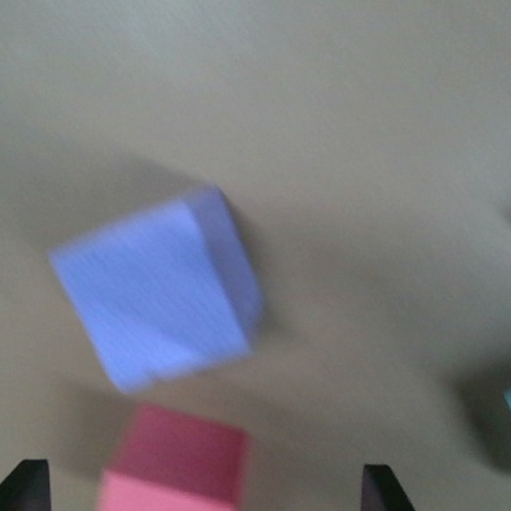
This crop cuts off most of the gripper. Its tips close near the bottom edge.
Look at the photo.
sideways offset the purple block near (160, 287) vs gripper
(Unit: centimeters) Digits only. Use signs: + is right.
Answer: -2
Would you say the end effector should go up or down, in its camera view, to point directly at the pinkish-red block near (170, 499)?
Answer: down
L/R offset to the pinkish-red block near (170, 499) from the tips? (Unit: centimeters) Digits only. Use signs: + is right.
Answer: -2
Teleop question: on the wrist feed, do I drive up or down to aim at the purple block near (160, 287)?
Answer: up
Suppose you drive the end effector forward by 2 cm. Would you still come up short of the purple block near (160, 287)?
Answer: yes
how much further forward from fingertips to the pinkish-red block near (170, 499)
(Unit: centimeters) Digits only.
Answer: 7
